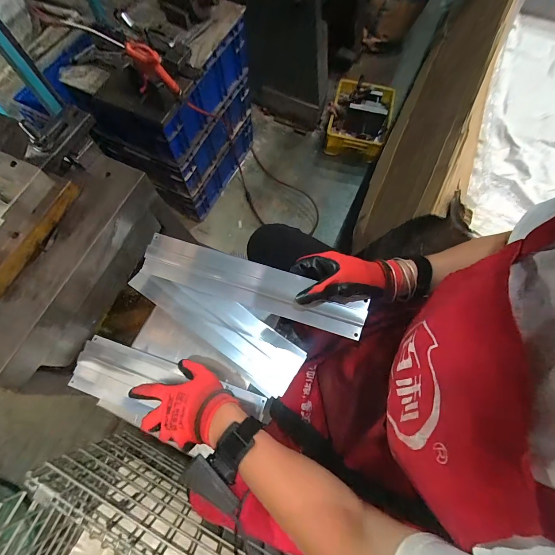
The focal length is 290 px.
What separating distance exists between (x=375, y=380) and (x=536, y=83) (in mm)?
742

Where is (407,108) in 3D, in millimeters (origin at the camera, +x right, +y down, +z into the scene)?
(467, -608, 1052)

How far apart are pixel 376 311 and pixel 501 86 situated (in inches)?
23.03

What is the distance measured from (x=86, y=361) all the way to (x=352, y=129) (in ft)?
4.07

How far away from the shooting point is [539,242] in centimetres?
24.1

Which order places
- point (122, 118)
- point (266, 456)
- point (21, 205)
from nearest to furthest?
point (266, 456) < point (21, 205) < point (122, 118)

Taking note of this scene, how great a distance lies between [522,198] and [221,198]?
3.185 feet

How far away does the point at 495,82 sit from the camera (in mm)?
622

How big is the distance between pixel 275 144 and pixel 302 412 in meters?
1.18

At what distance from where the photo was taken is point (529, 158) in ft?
1.88

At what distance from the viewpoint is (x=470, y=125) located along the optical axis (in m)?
0.58

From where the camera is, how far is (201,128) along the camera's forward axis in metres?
0.91

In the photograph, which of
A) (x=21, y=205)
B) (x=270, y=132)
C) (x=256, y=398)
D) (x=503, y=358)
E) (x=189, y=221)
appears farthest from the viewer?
(x=270, y=132)

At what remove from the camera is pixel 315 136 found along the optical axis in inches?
52.24

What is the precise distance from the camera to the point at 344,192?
129.7cm

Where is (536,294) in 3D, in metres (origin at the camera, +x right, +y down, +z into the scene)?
(0.207, 0.013, 0.234)

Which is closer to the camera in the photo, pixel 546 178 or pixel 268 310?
pixel 268 310

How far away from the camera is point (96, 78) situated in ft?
2.40

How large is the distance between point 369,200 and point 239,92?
1.930ft

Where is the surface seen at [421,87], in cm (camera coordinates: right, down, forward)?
(50.4, -66.4, 102.3)

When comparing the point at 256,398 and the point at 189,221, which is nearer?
the point at 256,398

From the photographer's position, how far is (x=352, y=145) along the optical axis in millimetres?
1219

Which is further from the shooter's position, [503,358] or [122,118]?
[122,118]
